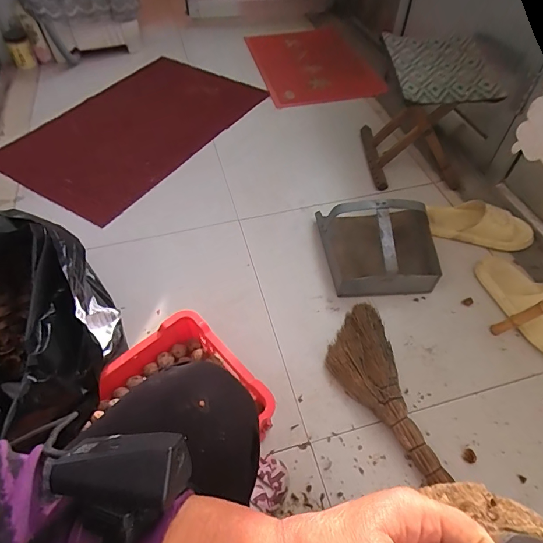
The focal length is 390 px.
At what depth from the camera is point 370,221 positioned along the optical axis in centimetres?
108.2

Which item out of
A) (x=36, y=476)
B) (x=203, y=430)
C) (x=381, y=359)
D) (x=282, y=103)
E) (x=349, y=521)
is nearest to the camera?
(x=349, y=521)

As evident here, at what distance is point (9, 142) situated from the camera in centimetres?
136.2

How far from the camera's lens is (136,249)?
3.367 ft

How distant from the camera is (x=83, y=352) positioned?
597 millimetres

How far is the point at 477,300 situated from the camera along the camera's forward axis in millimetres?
912

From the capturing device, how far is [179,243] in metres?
1.039

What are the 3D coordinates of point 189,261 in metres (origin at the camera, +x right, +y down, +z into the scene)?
(-0.216, -0.027, 1.021)

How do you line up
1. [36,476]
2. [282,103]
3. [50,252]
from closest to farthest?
1. [36,476]
2. [50,252]
3. [282,103]

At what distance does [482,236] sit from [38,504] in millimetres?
1061

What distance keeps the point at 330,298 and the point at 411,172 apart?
611 mm

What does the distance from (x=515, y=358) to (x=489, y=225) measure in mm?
346

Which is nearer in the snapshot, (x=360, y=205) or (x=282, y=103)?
(x=360, y=205)

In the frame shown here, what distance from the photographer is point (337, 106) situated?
4.451ft

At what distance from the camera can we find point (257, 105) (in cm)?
141.4

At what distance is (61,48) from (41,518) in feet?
5.854

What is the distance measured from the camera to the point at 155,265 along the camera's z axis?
1.015 meters

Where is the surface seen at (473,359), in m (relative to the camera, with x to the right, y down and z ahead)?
(0.429, 0.188, 0.824)

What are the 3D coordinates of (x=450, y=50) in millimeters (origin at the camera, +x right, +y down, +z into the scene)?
(487, -600, 1053)

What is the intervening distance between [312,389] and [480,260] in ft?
1.788

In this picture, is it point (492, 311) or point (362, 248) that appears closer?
point (492, 311)

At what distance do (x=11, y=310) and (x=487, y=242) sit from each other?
3.623ft
